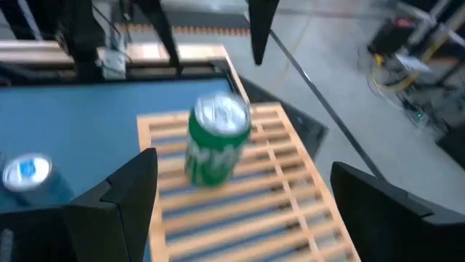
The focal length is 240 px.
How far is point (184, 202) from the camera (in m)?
0.295
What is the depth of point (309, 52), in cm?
274.2
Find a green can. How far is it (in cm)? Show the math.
Location: (216, 140)
Opposite edges: (188, 137), (246, 142)
Span in pixels = sqrt((246 - 188)**2 + (142 - 137)**2) = 58 px
Real span ~ 6.1 cm
Distance = focal length * real span / span in pixels = 240 * 6.1 / 58 = 25.2 cm
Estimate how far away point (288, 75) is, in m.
2.358
